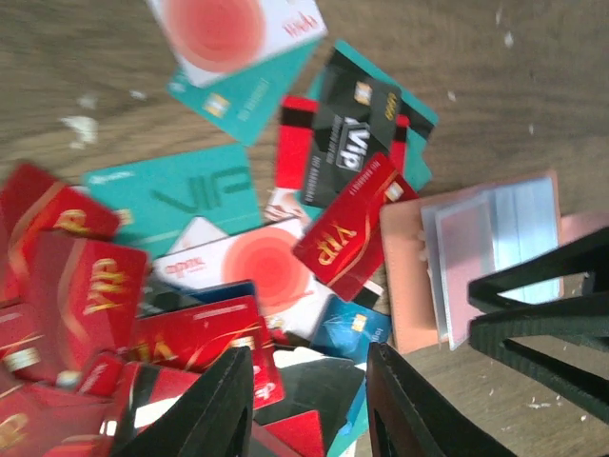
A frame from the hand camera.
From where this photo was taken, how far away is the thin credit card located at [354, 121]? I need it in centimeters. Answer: 23.1 cm
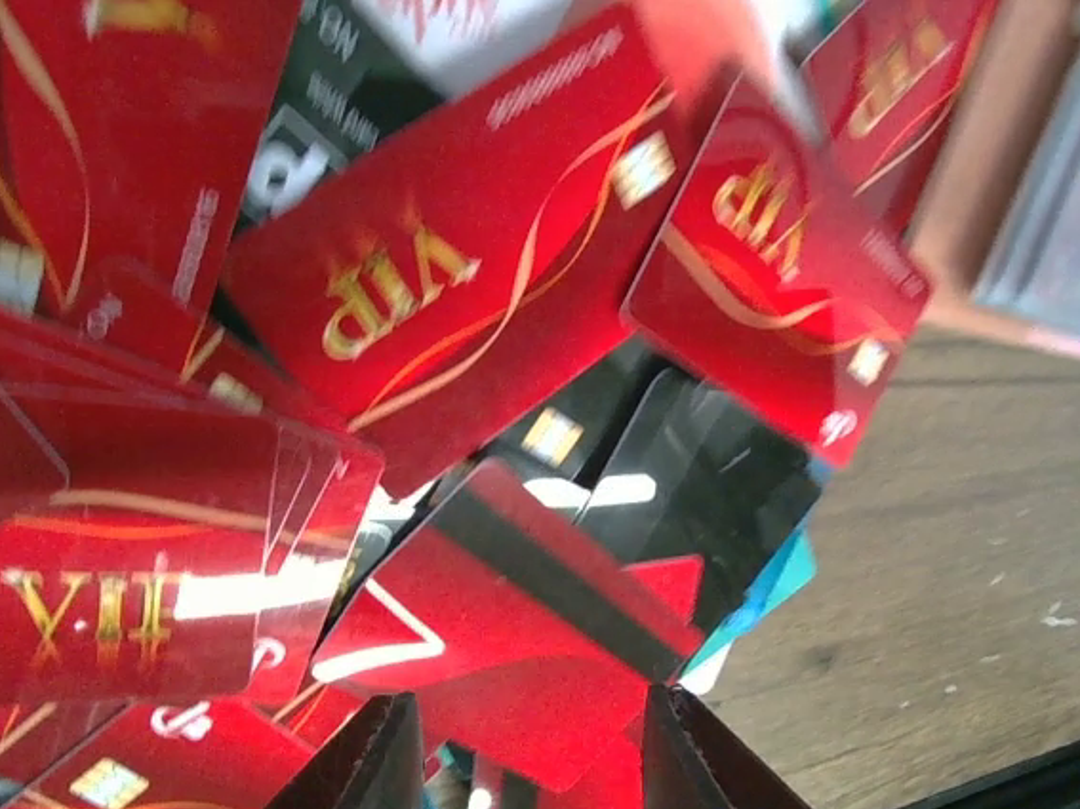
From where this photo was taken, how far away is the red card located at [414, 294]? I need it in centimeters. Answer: 12.9 cm
